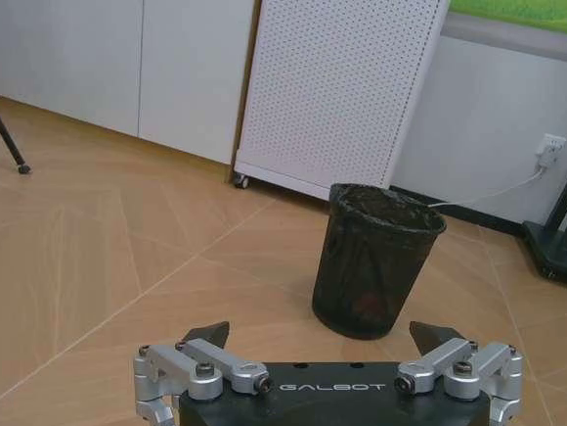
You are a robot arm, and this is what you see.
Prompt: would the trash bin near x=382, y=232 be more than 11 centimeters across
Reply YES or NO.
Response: YES

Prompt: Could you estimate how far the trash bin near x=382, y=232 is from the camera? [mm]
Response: The depth is 668 millimeters.

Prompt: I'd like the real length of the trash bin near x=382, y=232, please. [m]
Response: Looks like 0.323 meters.

